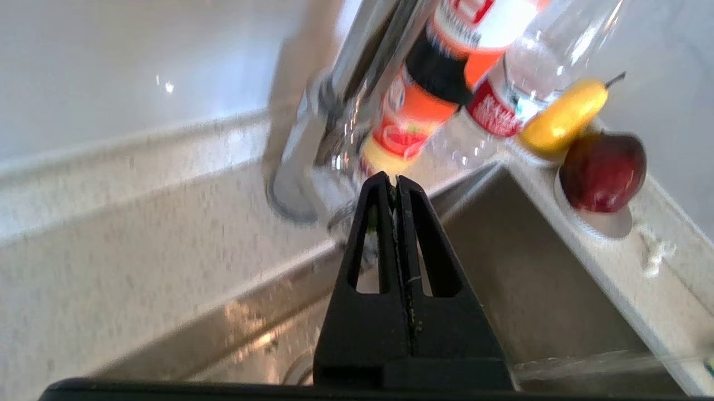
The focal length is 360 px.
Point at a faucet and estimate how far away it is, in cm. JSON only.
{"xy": [313, 184], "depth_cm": 21.7}
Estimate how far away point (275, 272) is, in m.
0.248
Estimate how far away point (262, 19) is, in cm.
19.5
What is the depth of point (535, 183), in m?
0.393
